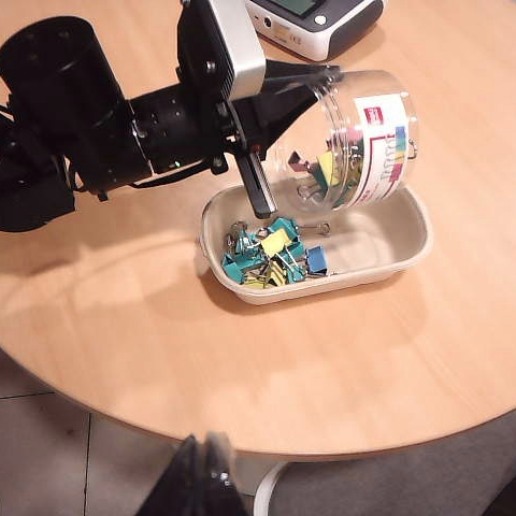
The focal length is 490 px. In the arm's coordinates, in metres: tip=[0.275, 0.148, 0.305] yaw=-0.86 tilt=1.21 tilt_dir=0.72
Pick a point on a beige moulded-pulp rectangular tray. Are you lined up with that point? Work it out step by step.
Beige moulded-pulp rectangular tray: at (381, 239)
Where the gripper would land, going straight down: below the image
Gap right in the image ~ 0.128 m
Gap up in the image ~ 0.266 m
Image right, in the arm's axes = (cos(yaw), sin(yaw)) = (cos(-0.86), sin(-0.86)) = (0.652, -0.758)
Image up, in the arm's axes = (-sin(yaw), cos(yaw)) = (0.758, 0.652)
Move = gap right * image right + gap up * image up = 0.128 * (0.652, -0.758) + 0.266 * (0.758, 0.652) = (0.285, 0.076) m
New position = tip + move = (0.275, 0.148) + (0.285, 0.076) = (0.560, 0.224) m
Length of the move = sqrt(0.285**2 + 0.076**2) = 0.295 m
Lined up (within 0.02 m)? 0.295 >= 0.02, so no
